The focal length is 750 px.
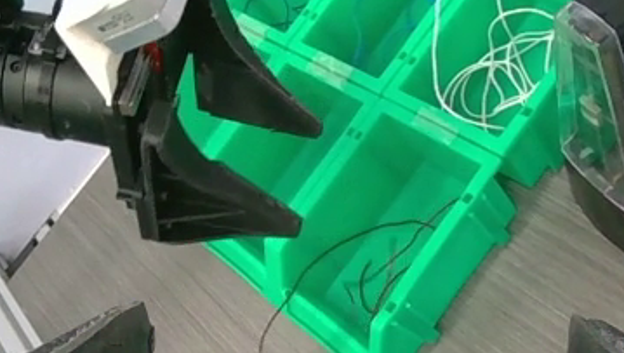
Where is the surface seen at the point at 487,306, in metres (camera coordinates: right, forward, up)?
(0.129, 0.537, -0.095)

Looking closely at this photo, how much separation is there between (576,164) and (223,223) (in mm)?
230

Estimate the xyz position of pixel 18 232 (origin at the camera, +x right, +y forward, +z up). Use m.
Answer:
(-0.355, 0.938, -0.070)

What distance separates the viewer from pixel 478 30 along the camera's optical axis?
0.598 m

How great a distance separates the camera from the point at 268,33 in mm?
676

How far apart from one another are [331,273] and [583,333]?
479mm

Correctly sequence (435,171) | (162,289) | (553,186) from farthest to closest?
(162,289)
(435,171)
(553,186)

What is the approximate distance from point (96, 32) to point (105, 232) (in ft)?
1.681

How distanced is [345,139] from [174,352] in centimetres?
26.0

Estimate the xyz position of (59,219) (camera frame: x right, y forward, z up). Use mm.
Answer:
(-280, 862, -50)

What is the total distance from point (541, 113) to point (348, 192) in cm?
15.8

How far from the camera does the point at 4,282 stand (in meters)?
0.863

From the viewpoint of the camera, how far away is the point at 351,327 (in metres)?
0.563

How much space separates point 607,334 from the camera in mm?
125

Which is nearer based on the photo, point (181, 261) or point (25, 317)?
point (181, 261)

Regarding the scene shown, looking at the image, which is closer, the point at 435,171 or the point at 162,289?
the point at 435,171

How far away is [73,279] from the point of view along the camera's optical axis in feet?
2.629

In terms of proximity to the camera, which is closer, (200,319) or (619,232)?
(619,232)

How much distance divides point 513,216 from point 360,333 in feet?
0.473

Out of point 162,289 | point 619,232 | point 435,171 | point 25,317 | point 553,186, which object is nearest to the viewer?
point 619,232

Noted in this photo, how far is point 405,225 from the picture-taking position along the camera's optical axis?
1.987 feet

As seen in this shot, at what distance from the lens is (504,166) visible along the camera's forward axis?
0.543 m

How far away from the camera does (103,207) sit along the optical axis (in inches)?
32.62
